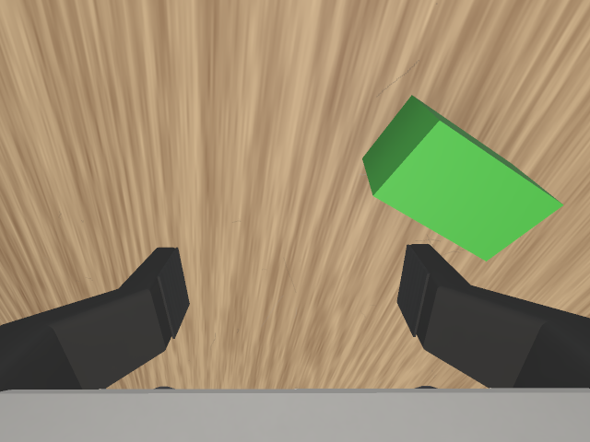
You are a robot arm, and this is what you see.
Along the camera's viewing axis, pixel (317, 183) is 17 cm out.
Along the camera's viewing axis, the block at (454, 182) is 12 cm out.
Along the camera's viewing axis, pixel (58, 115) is 16 cm out.
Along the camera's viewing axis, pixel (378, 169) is 13 cm out.
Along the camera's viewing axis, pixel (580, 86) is 13 cm out.
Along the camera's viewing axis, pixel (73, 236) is 20 cm out.
